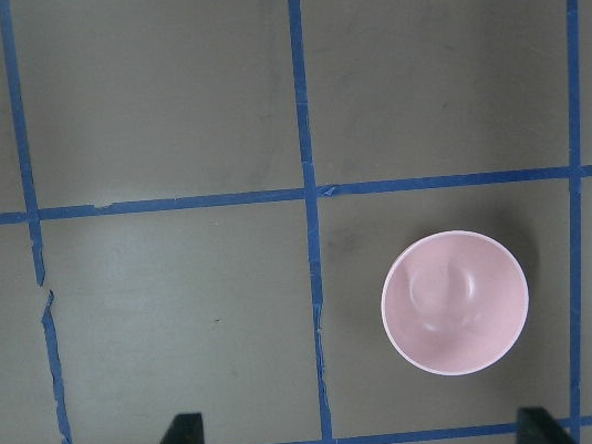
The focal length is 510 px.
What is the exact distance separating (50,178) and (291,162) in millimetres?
210

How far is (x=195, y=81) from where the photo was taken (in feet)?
1.460

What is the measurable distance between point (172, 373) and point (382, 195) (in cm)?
25.2

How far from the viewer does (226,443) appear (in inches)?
19.02

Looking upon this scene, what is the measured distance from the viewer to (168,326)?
1.542ft

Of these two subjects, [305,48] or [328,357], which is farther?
[328,357]

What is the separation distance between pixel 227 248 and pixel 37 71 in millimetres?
218

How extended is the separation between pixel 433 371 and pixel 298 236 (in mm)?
162

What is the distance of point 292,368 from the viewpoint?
18.66 inches

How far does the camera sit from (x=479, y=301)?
453mm

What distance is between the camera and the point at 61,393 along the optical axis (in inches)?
18.86

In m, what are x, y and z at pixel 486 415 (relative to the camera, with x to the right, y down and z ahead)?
(0.182, 0.185, 0.478)

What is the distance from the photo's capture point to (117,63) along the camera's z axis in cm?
44.4

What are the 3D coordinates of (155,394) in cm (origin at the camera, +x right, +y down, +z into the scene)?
(-13.0, 16.0, 47.8)

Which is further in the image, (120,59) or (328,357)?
(328,357)

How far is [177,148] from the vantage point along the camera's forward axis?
45.2 cm

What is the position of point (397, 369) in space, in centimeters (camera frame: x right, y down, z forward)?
(9.5, 13.8, 47.4)

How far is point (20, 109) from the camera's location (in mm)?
450

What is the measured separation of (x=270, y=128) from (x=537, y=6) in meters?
0.250

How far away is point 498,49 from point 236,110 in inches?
9.10
